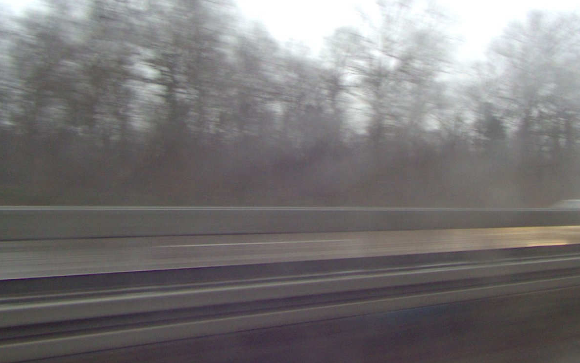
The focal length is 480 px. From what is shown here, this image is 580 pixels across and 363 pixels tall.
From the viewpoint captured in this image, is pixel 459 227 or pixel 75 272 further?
pixel 459 227

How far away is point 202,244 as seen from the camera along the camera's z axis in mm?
3455

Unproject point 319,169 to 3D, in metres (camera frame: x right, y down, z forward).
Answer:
(2.30, -0.90, 37.54)

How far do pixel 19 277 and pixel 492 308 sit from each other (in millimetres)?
4583

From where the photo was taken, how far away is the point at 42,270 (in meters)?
3.38

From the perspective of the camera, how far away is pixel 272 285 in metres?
3.45

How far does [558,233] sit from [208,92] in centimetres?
2233

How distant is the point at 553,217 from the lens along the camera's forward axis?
5.47 metres

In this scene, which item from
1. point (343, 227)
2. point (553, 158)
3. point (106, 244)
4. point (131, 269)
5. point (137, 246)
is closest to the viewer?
point (106, 244)

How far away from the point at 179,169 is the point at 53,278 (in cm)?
2901

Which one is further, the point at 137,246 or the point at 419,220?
the point at 419,220

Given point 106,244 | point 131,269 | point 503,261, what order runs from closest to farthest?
1. point 106,244
2. point 131,269
3. point 503,261

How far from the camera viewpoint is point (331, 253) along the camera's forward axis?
4.56 m

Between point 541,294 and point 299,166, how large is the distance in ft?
116

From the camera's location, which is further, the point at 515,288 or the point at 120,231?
the point at 515,288

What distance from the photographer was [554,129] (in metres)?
48.0

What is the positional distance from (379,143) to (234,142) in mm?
12759

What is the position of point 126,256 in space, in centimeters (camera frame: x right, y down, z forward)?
(-114, 50, 336)

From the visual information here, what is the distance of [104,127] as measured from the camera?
31.7 metres

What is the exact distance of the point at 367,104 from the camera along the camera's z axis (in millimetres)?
43166

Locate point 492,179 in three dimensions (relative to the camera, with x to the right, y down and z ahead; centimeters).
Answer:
(2088, -16, 4970)

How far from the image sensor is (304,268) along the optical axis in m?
4.02

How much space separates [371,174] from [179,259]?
133 ft
